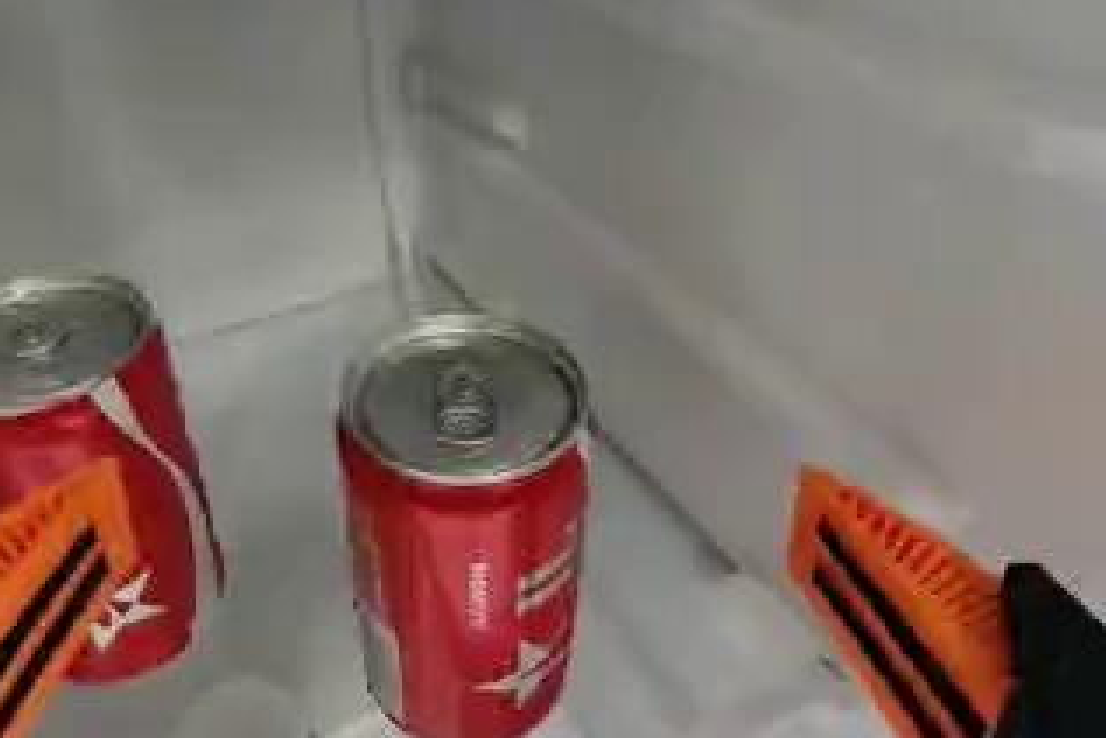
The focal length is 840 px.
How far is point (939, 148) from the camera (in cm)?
16.4
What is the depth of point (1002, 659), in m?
0.121
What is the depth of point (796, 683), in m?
0.233
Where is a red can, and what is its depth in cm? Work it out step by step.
Location: (463, 417)
Edges: (348, 531), (582, 531)
Apparent span = 582 - 348 = 234 px
Physical span: about 5.1 cm
Distance = focal length * physical span / apparent span = 840 * 5.1 / 234 = 18.3 cm
